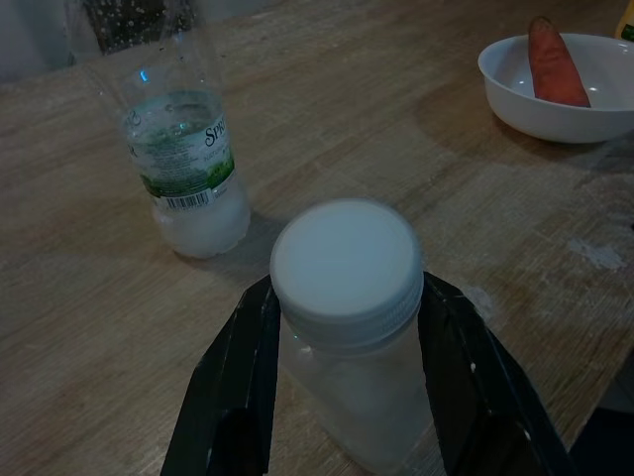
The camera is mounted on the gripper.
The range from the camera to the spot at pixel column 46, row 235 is 304 millimeters.
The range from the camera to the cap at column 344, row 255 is 93 millimeters.
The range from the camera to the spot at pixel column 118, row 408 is 205 millimeters.
